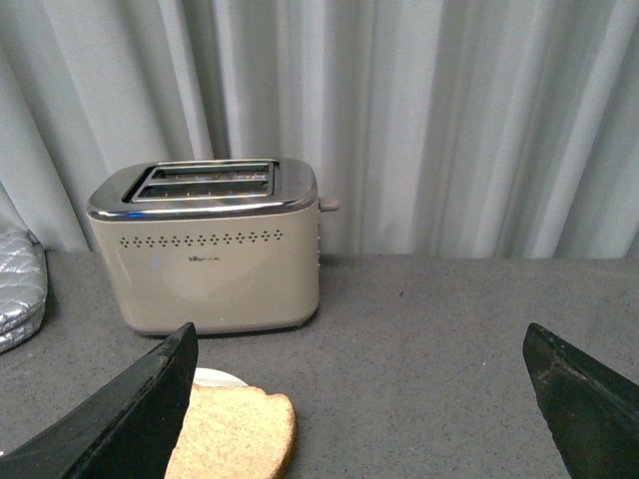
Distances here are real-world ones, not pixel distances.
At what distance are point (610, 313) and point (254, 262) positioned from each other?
48.2cm

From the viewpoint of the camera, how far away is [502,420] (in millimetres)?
395

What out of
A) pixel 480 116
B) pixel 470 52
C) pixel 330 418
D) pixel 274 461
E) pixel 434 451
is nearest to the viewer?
pixel 274 461

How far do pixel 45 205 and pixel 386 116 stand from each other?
55.5 centimetres

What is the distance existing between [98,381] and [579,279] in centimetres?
67.2

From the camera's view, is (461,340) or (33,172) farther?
(33,172)

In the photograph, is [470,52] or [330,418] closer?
[330,418]

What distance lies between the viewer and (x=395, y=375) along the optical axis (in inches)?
17.55

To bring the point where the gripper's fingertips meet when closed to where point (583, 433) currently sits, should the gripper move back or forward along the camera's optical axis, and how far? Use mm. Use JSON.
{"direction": "back", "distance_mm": 21}

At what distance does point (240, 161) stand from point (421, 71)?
268 millimetres

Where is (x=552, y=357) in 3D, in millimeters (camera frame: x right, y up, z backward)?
(52, -25, -88)

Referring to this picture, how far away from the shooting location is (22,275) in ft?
1.815

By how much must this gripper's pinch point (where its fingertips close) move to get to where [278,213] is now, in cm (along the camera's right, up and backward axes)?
(-5.2, 5.5, -31.3)

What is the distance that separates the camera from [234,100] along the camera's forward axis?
555 mm

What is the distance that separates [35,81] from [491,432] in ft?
2.444

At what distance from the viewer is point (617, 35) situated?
486mm

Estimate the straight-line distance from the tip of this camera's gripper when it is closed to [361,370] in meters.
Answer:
0.376

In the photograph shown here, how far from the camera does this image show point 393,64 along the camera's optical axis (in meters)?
0.546

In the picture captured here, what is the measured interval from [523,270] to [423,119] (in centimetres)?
28.9

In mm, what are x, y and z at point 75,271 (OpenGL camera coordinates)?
(-391, -44, -630)

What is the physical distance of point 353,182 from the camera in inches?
26.06

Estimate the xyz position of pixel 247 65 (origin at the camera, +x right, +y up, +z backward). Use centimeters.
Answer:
(-10.0, 24.5, -54.0)

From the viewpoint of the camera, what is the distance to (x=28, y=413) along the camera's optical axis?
410 mm

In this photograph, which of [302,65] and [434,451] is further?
[302,65]

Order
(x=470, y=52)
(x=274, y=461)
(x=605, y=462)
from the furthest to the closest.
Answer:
(x=470, y=52) → (x=274, y=461) → (x=605, y=462)

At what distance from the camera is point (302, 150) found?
620mm

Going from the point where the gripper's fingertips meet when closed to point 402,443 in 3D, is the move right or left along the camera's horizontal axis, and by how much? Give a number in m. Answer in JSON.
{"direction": "right", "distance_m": 0.071}
